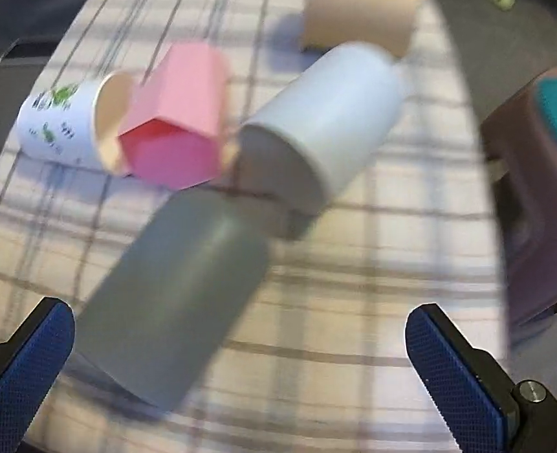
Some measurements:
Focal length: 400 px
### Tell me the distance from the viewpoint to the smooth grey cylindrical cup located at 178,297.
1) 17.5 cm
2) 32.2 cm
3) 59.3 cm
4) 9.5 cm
1

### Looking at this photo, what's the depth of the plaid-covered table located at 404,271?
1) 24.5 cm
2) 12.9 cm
1

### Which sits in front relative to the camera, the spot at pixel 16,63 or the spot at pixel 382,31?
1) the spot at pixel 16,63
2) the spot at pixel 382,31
2

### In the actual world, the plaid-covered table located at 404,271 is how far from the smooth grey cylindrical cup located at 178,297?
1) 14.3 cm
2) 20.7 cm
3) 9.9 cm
1

